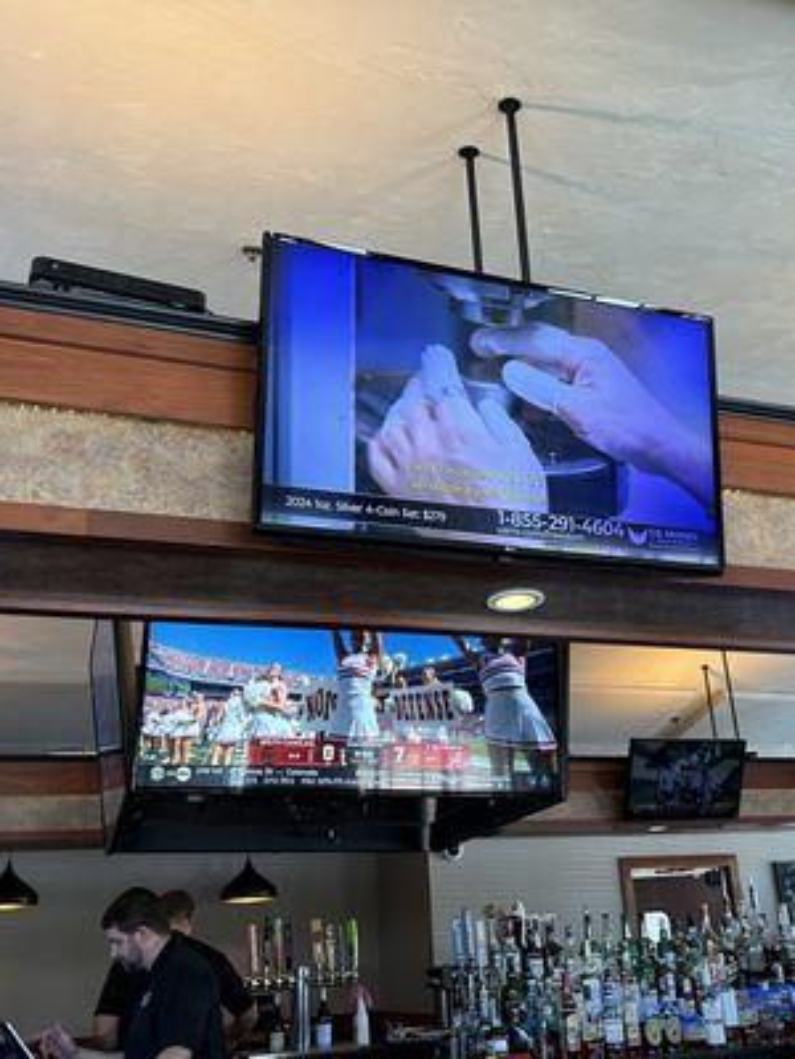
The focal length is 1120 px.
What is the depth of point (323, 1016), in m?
6.41
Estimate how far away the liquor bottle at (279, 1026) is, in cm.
664.1
